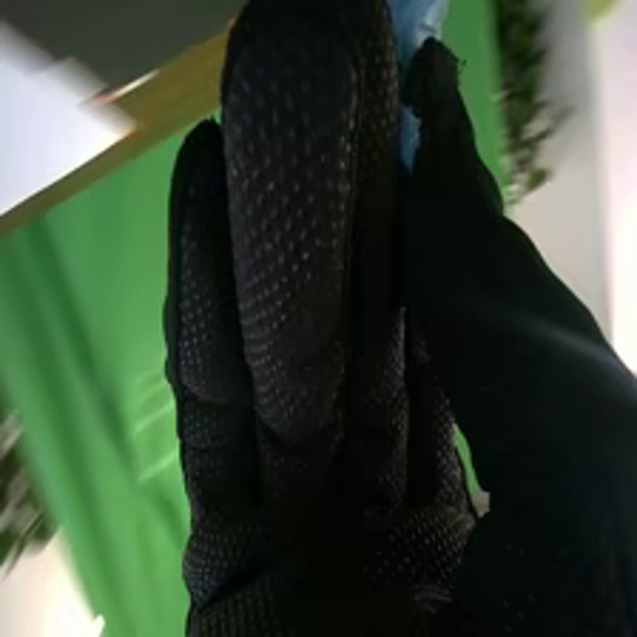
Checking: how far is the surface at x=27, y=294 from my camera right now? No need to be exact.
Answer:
110 centimetres
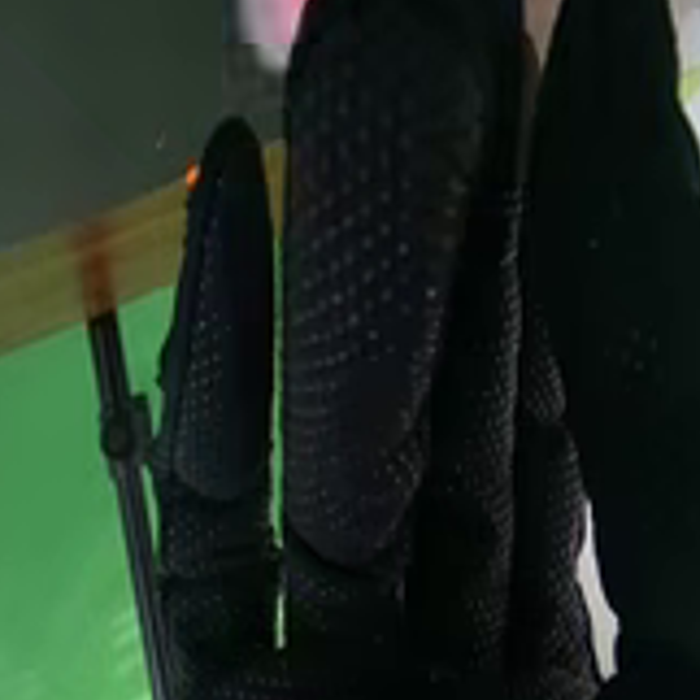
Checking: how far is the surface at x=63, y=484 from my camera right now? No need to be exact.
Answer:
112 centimetres
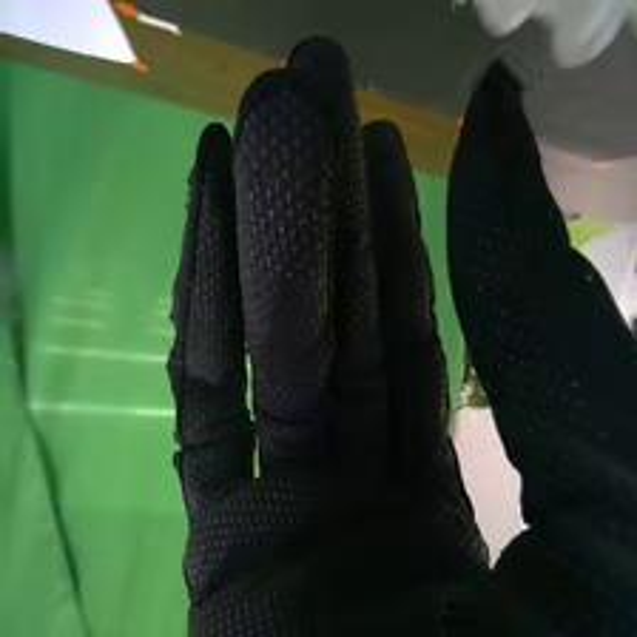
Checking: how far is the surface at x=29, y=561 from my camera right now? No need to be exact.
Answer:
107 centimetres
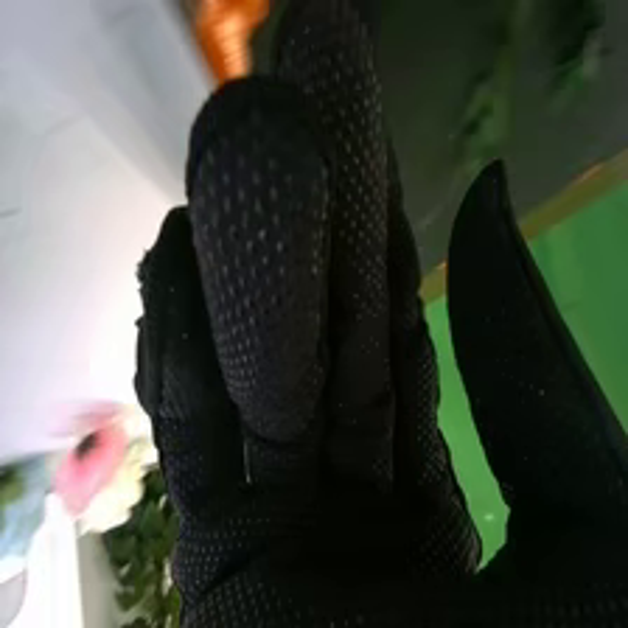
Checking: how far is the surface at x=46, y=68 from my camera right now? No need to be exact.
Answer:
8 centimetres
